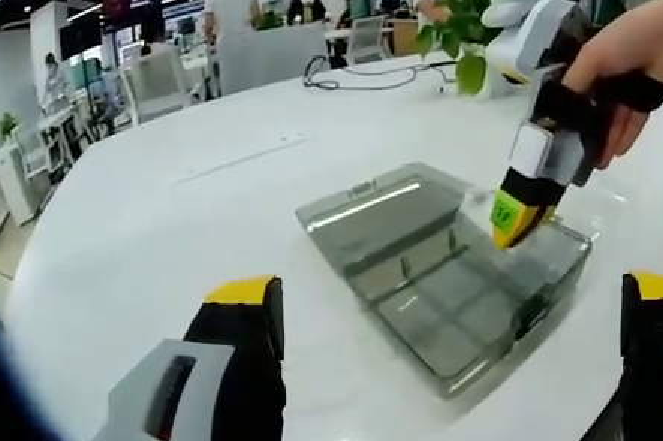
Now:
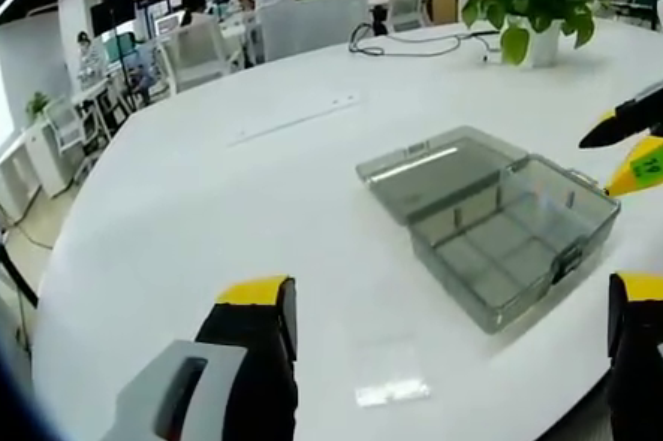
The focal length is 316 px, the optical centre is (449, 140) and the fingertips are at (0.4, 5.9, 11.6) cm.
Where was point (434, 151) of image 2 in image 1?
[381, 192]
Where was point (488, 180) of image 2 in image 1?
[441, 222]
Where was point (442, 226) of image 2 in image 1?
[385, 278]
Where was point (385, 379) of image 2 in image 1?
out of view
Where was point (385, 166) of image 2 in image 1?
[327, 210]
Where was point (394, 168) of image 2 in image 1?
[338, 211]
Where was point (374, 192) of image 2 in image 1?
[314, 239]
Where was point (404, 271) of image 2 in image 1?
[345, 329]
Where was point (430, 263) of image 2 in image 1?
[372, 321]
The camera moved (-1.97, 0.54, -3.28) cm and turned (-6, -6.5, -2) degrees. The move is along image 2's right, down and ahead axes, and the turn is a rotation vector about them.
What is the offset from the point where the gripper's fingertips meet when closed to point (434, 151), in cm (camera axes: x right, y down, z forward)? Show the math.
Match in image 1: (381, 192)
Lens distortion: too large to triangulate
Estimated depth ≈ 37.3 cm
Right of the camera = (x − centre x) × depth / focal length = (434 − 449) × 37.3 / 316 = -1.8 cm
Down from the camera = (y − centre y) × depth / focal length = (151 − 140) × 37.3 / 316 = 1.3 cm
From the fingertips = (right, down, depth) − fingertips = (-1.8, 1.3, 37.3) − (0.4, 5.9, 11.6) = (-2.2, -4.6, 25.7) cm
Between the fingers? no
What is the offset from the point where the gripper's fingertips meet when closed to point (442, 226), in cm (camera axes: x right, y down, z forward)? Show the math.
Match in image 1: (385, 278)
Lens distortion: too large to triangulate
Estimated depth ≈ 28.3 cm
Right of the camera ≈ -0.6 cm
Down from the camera ≈ 7.9 cm
From the fingertips = (right, down, depth) − fingertips = (-0.6, 7.9, 28.3) − (0.4, 5.9, 11.6) = (-1.0, 2.0, 16.7) cm
Between the fingers? no
